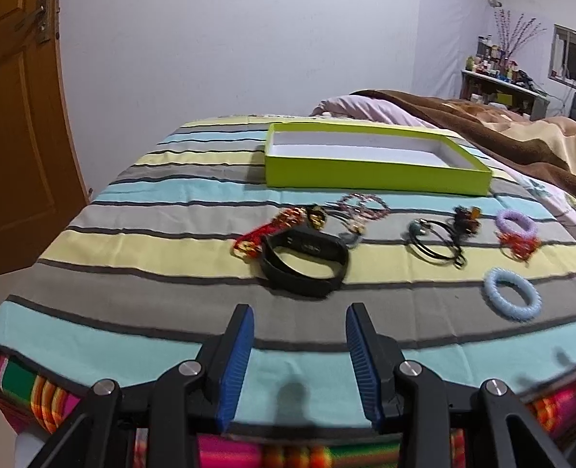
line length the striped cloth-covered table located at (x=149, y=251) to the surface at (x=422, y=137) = 41.6 cm
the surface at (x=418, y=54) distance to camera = 163.6 cm
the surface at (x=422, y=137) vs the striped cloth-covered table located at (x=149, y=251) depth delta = 19.9 cm
